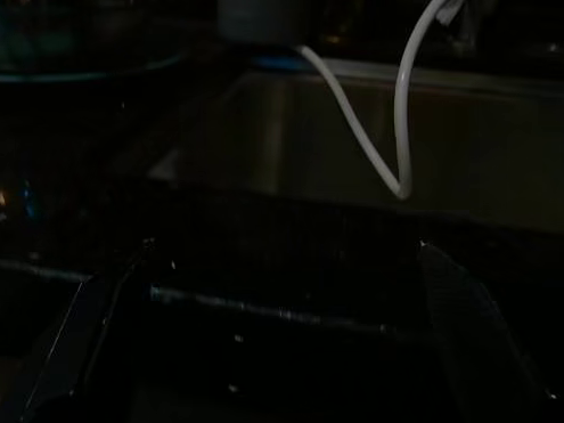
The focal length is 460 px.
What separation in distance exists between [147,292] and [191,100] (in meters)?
0.290

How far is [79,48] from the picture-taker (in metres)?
0.273

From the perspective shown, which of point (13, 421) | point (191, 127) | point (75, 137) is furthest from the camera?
point (191, 127)

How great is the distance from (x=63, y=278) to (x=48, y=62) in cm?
19.5

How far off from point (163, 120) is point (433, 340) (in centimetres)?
23.0

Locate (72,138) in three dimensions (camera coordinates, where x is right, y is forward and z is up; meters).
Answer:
(-0.104, 0.219, 0.036)

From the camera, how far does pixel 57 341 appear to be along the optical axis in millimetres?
71

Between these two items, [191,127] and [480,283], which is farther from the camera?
[191,127]

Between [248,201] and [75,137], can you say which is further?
[75,137]

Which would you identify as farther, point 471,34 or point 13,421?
point 471,34

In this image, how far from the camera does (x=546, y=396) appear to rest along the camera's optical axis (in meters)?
0.070

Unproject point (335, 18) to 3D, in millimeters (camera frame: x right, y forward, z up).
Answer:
(65, 553, 236)

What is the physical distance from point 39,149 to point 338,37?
447mm

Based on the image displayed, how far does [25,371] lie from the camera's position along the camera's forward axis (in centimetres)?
6.6

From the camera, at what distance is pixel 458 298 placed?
9.3 cm

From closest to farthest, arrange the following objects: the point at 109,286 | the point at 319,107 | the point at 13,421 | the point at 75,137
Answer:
the point at 13,421 → the point at 109,286 → the point at 75,137 → the point at 319,107

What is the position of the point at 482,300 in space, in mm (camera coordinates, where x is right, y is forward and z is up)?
(36, 86, -16)

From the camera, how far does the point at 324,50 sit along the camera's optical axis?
55.8cm

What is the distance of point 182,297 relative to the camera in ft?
0.418

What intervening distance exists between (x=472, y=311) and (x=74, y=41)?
27.4 cm

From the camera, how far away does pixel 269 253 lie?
14.9 cm

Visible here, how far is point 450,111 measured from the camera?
0.550 metres

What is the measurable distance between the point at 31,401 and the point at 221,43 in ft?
1.721
